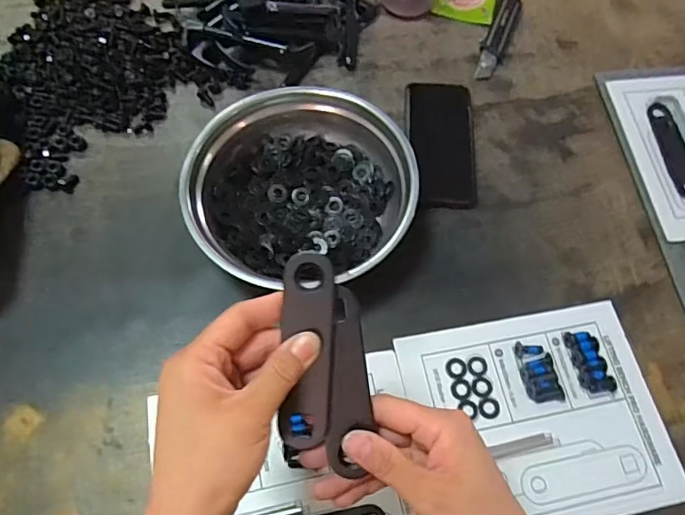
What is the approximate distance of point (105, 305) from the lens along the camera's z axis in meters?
0.504

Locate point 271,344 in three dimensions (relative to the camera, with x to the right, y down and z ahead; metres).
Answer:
(-0.040, 0.050, 0.293)

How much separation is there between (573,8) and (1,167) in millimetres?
725

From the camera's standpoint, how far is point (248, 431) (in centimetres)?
24.6

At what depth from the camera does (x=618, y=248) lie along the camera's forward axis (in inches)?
20.75

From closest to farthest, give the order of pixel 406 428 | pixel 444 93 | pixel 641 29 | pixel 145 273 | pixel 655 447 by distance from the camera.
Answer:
pixel 406 428, pixel 655 447, pixel 145 273, pixel 444 93, pixel 641 29

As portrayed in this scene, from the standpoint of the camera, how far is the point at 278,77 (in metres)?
0.631

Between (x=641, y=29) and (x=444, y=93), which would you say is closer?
(x=444, y=93)

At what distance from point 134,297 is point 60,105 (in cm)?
25.8

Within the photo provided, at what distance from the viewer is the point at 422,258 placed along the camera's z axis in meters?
0.522

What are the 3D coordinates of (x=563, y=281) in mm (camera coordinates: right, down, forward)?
(229, 26, 511)

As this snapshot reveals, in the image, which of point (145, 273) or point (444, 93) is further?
point (444, 93)

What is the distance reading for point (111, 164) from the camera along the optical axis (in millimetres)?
581

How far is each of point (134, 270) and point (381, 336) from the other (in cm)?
25.5

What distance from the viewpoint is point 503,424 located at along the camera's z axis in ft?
1.443

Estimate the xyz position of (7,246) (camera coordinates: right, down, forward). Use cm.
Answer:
(-33.1, -0.9, 53.0)

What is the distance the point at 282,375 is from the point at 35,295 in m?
0.358

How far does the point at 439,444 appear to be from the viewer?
0.914ft

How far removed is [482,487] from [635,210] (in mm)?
416

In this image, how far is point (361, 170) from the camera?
0.552 meters

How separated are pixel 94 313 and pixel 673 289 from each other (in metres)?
0.581

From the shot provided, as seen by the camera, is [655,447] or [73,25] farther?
[73,25]

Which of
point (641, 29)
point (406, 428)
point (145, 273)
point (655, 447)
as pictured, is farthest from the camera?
point (641, 29)
